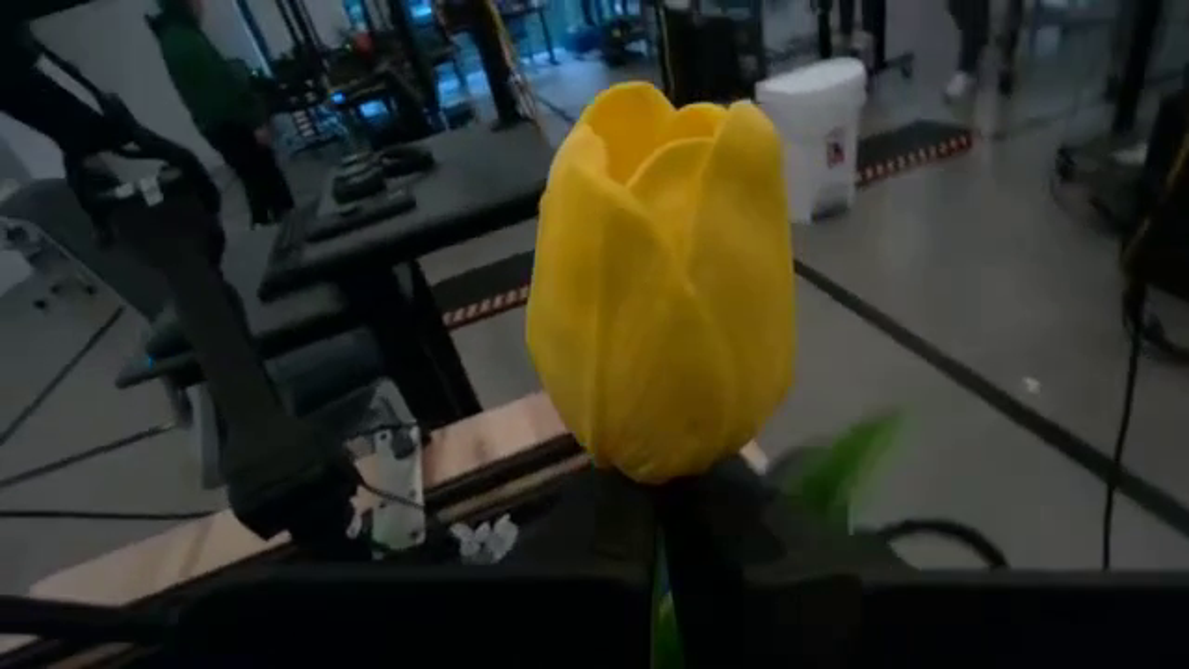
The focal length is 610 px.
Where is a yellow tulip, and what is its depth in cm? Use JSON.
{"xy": [662, 279], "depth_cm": 7.6}
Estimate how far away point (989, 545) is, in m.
1.316
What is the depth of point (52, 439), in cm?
260.8
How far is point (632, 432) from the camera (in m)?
0.082
